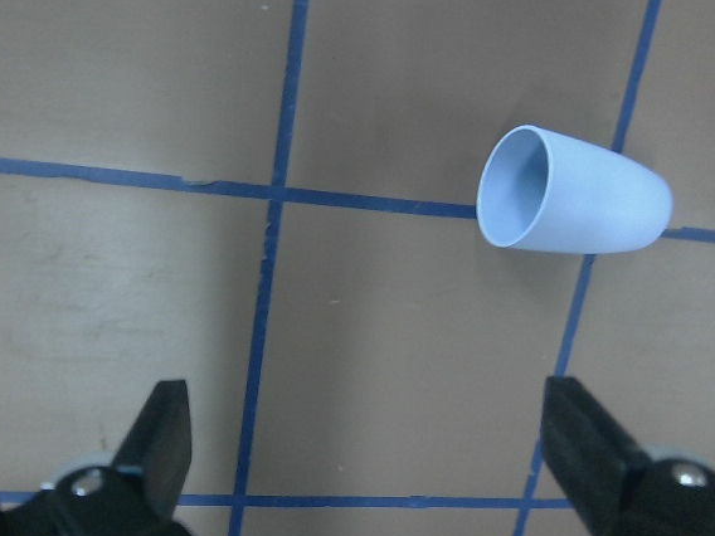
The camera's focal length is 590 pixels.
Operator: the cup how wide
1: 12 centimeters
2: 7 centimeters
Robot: 2
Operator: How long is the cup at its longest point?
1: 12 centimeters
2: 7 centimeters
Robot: 1
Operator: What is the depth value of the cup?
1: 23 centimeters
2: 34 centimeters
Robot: 2
